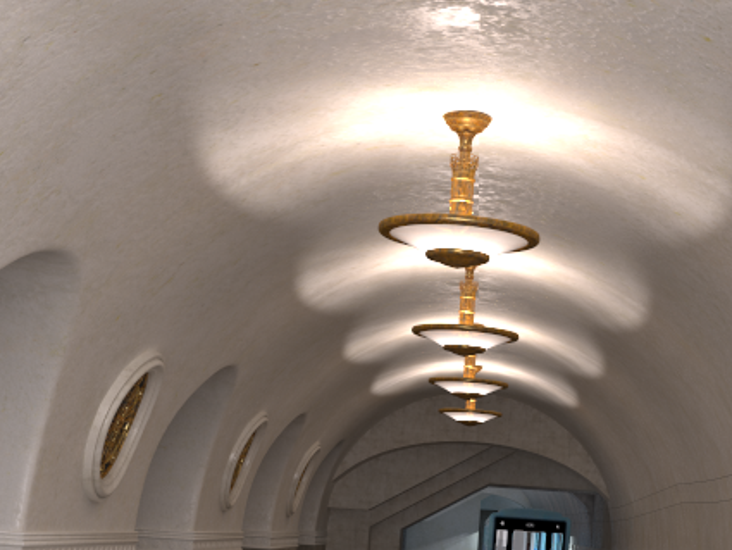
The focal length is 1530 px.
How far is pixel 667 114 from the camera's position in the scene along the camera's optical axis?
334 inches

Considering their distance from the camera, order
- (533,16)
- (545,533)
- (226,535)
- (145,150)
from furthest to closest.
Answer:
(545,533) → (226,535) → (145,150) → (533,16)

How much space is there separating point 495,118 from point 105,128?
2717 mm

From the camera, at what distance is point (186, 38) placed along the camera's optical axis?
7479 millimetres

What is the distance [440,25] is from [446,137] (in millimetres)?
2240

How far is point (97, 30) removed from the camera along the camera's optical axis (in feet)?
22.7

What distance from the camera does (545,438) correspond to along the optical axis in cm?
2834

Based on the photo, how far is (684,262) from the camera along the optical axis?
1127 centimetres

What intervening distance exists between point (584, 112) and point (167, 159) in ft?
7.99

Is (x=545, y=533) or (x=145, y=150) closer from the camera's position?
(x=145, y=150)

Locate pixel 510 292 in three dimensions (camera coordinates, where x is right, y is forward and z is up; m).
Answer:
(1.54, 16.29, -0.18)

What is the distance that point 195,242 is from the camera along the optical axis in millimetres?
10686

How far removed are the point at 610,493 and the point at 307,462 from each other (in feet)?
23.2

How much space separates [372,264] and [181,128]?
19.4 ft

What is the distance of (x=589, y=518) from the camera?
34525 millimetres

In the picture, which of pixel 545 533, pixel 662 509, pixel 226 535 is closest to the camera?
pixel 226 535

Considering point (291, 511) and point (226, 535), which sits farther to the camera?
point (291, 511)

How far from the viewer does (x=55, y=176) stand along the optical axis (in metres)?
8.01

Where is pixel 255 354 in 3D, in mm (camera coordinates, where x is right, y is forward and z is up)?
(-1078, 15231, -788)

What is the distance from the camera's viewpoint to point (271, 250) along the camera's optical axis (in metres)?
12.2

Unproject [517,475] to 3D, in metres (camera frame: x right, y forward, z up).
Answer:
(3.06, 30.69, -4.04)

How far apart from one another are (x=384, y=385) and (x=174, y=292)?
12.9m

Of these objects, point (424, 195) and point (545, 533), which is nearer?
point (424, 195)
